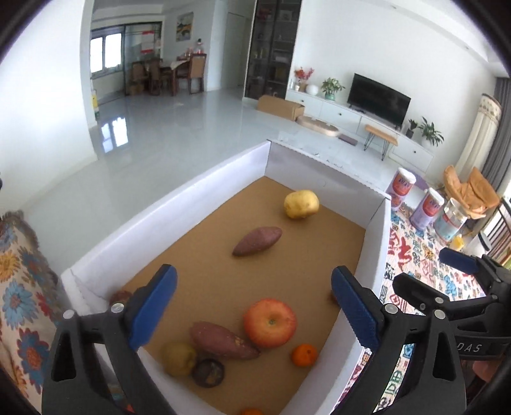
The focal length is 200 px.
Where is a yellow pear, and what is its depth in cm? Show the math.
Pixel: (301, 204)
Opposite edges: (283, 207), (319, 201)
Span in pixels = sqrt((319 - 283)^2 + (207 - 201)^2) = 36 px
Real span ≈ 7.2 cm
Distance = focal length * real span / span in pixels = 200 * 7.2 / 36 = 40.0 cm
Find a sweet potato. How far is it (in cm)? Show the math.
Pixel: (257, 241)
Opposite edges: (232, 250), (282, 230)
Span in pixels = sqrt((282 - 232)^2 + (250 - 230)^2) = 54 px
Real span ≈ 8.7 cm
Distance = focal length * real span / span in pixels = 200 * 8.7 / 54 = 32.2 cm
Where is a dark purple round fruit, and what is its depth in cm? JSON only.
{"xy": [208, 372], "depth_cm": 16.3}
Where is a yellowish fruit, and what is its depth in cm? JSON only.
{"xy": [179, 358], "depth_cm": 15.9}
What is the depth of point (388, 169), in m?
1.95
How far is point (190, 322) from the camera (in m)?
0.23
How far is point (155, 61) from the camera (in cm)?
304.2
